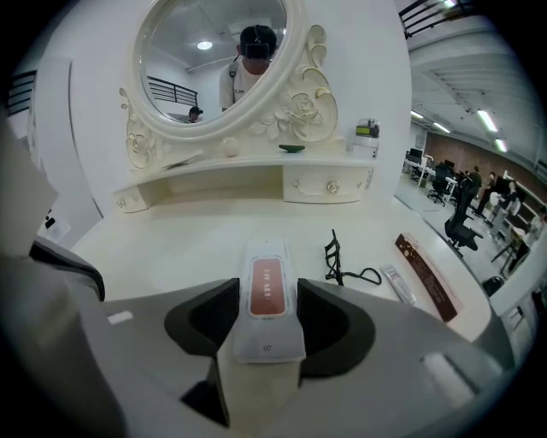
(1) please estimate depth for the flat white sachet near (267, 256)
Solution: It's 12.8cm away.
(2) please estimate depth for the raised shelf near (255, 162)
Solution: It's 20.8cm away.
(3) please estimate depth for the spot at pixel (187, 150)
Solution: It's 29.8cm away.
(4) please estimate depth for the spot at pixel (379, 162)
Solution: It's 31.9cm away.
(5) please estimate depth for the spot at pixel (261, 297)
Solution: It's 9.9cm away.
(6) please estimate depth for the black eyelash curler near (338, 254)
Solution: It's 11.9cm away.
